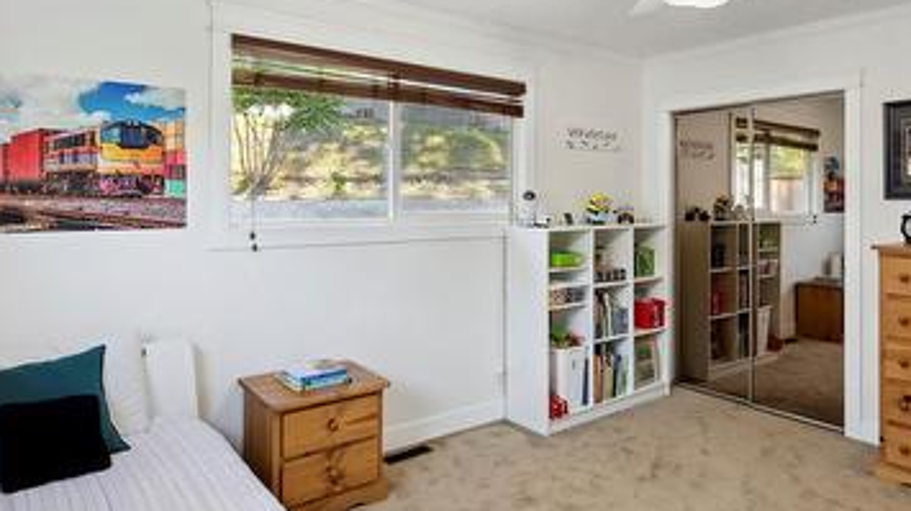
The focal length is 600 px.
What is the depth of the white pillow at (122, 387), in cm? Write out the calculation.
Endpoints: (118, 332), (132, 443)
True span ≈ 42.8 cm
Span in pixels = sqrt((132 - 118)^2 + (443 - 332)^2) = 112 px
Distance = focal length * true span / span in pixels = 600 * 42.8 / 112 = 229.3 cm
